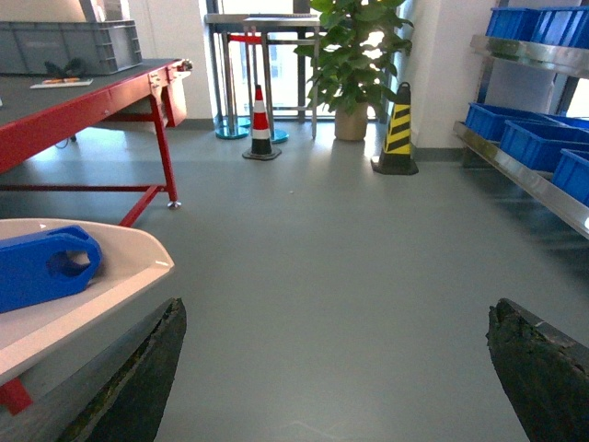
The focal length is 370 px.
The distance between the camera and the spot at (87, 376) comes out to 70 millimetres.
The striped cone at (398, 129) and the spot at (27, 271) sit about 2529 millimetres from each other.
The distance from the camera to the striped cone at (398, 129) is 2522 millimetres.
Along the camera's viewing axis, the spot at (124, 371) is 72 millimetres out.
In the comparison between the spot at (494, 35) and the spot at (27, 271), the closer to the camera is the spot at (27, 271).
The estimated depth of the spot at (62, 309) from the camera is 257 millimetres.
